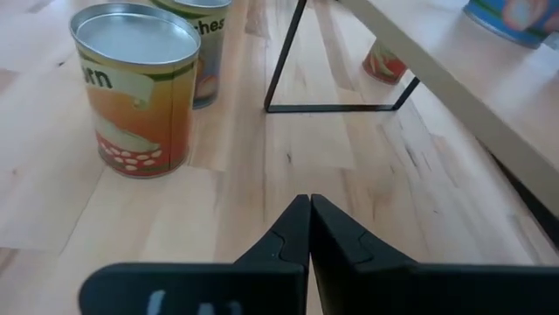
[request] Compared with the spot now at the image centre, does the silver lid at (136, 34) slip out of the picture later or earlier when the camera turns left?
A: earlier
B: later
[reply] B
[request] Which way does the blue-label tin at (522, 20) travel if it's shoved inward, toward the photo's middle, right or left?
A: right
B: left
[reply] B
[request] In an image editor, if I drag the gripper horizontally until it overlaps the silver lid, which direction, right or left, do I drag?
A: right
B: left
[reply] B
